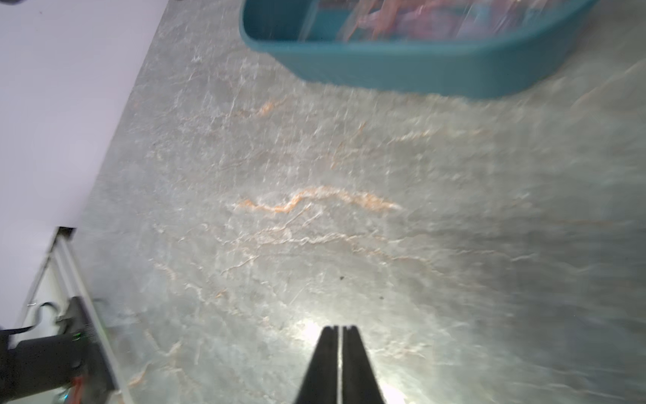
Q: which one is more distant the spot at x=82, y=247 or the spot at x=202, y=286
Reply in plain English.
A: The spot at x=82, y=247 is deeper.
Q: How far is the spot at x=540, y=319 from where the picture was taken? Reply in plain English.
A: Roughly 12.6 cm.
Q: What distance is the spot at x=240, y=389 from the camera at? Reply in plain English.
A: Approximately 22.1 cm.
